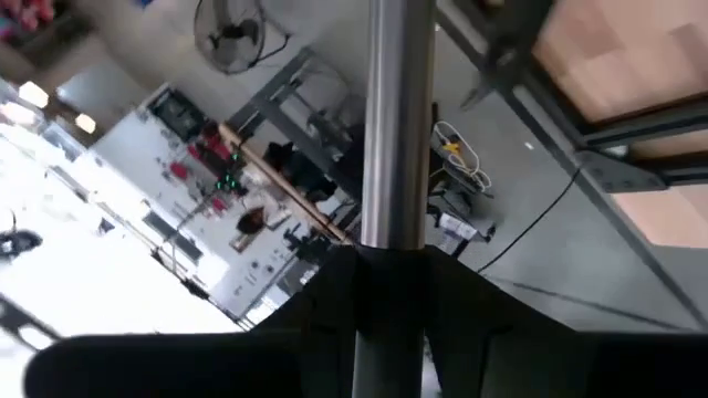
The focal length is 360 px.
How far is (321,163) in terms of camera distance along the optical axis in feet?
7.896

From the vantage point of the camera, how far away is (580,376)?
0.037 meters

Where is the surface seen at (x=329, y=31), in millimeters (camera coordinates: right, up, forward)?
(-170, 1037, 2164)

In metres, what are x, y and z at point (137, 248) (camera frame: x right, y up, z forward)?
(-2.330, -0.488, 3.776)

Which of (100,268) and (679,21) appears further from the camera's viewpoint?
(100,268)

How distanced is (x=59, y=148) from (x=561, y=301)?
16.229 feet

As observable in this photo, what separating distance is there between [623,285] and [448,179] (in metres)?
1.128

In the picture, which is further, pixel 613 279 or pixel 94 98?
pixel 94 98

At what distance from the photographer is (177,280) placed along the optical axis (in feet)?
12.453

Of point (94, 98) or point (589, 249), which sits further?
point (94, 98)

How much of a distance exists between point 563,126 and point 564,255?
2090 millimetres

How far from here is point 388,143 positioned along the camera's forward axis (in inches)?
3.56

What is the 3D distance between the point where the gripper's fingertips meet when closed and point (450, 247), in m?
2.855

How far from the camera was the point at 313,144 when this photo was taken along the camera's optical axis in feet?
7.984

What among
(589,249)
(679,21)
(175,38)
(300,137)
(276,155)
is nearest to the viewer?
(679,21)

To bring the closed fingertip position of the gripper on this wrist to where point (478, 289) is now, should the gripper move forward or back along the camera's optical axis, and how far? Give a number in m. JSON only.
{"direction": "back", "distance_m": 0.036}

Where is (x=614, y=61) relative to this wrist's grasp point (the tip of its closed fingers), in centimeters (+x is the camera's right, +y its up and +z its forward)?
(19.7, 13.3, 17.6)

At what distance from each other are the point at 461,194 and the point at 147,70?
387.7 centimetres

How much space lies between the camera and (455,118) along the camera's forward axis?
1859mm

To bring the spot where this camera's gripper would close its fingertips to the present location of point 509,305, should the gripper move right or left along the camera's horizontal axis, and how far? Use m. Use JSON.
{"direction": "right", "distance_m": 0.018}

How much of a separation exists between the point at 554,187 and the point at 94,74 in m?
4.596

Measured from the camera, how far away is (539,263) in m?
2.403

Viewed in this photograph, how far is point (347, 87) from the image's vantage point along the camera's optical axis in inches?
100.20

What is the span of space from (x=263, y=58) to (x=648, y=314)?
300.7 centimetres

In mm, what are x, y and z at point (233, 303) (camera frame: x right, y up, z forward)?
(-1279, -1052, 3710)

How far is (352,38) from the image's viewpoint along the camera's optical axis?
6.737 feet

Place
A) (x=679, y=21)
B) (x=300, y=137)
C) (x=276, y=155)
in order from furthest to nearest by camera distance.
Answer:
(x=276, y=155)
(x=300, y=137)
(x=679, y=21)
